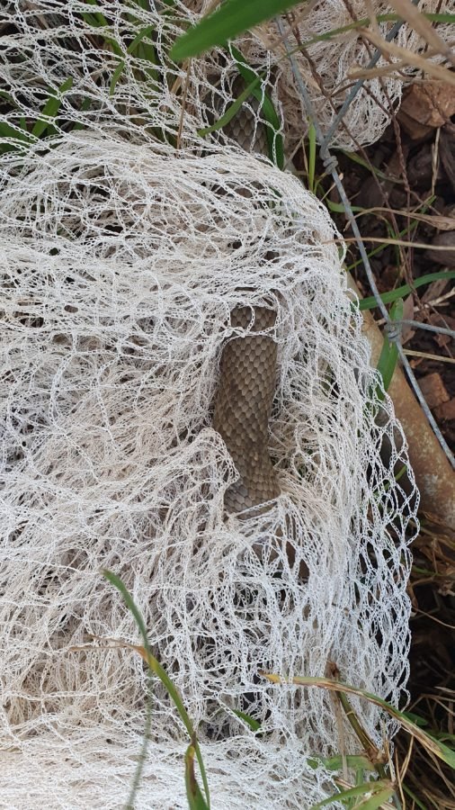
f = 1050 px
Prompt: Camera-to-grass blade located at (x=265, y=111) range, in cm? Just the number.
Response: 62.6

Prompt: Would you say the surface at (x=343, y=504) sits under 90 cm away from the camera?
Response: Yes.

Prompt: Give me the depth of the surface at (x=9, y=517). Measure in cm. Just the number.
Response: 63.1

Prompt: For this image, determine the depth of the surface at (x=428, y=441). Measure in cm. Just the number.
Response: 71.8

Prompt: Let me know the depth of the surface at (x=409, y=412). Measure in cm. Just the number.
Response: 71.4

